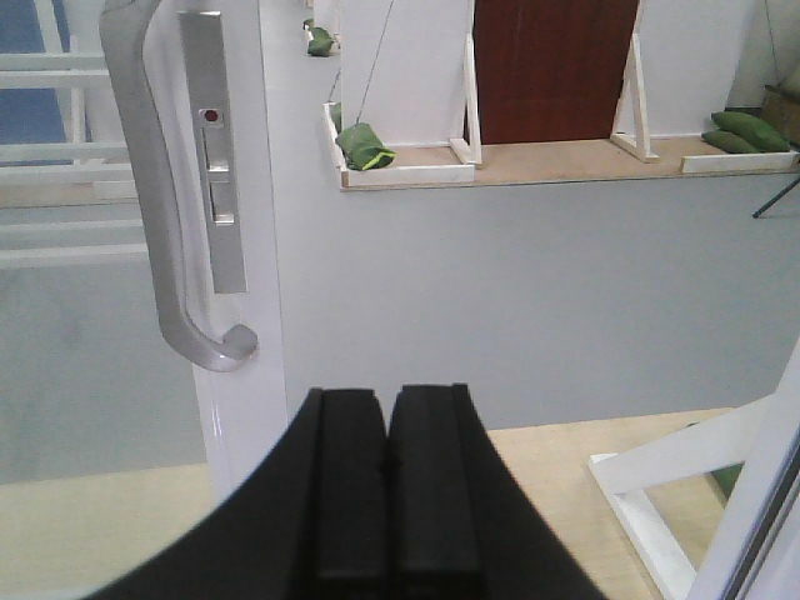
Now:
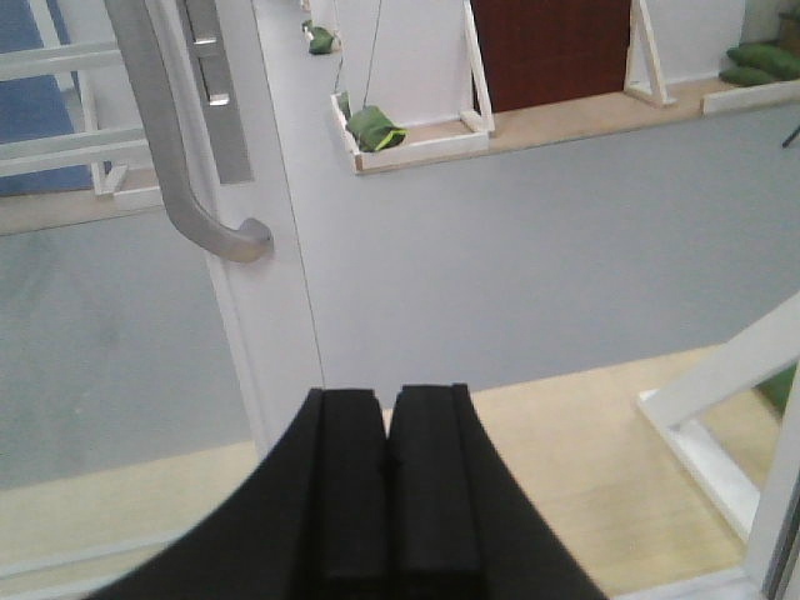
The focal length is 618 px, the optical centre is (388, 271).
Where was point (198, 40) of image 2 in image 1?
[211, 168]
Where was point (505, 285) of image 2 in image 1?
[474, 328]
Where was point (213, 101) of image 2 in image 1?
[218, 221]
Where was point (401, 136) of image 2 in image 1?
[390, 159]
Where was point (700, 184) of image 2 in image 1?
[671, 245]
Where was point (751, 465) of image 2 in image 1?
[687, 544]
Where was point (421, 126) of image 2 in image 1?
[411, 148]
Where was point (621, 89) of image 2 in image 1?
[608, 137]
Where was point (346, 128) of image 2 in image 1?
[336, 141]
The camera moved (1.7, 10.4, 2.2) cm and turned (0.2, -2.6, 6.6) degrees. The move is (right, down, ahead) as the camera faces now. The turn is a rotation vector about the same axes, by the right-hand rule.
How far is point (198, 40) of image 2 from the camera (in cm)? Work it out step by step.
Match in image 1: (211, 168)
Lens distortion: small
Without the rotation = (211, 168) rotated by (-0.2, 2.6, -6.6) degrees = (231, 191)
Parallax in y = 191 - 40 = 151 px
Pixels from centre = 191 - 271 = -80 px
Depth = (focal length * move down - pixels from centre * move ahead) / parallax = (618 * 10.4 - (-80) * 2.2) / 151 = (6427.2 - (-176)) / 151 = 6603.2 / 151 = 43.7 cm
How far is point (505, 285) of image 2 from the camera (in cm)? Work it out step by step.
Match in image 1: (474, 328)
Lens distortion: small
Without the rotation = (474, 328) rotated by (-0.2, 2.6, -6.6) degrees = (509, 319)
Parallax in y = 319 - 285 = 34 px
Pixels from centre = 319 - 271 = 48 px
Depth = (focal length * move down - pixels from centre * move ahead) / parallax = (618 * 10.4 - 48 * 2.2) / 34 = (6427.2 - 105.6) / 34 = 6321.6 / 34 = 185.9 cm
